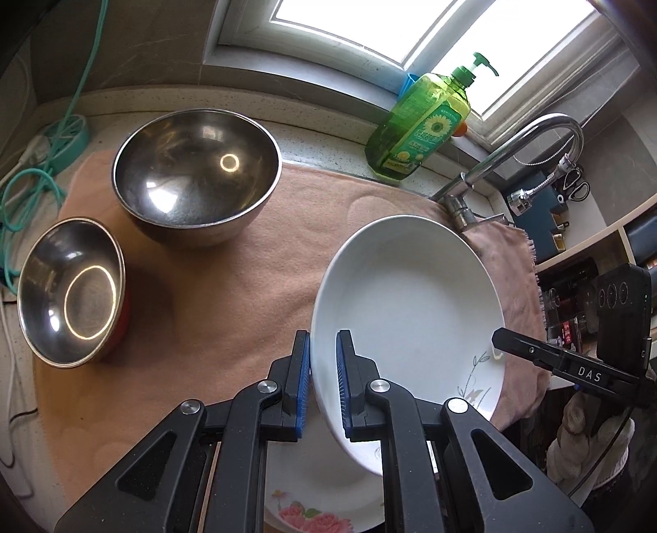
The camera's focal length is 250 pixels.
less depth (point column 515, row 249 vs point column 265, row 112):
point column 265, row 112
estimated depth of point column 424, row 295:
18.1 cm
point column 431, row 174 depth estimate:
50.9 cm
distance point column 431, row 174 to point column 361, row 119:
22.2 cm
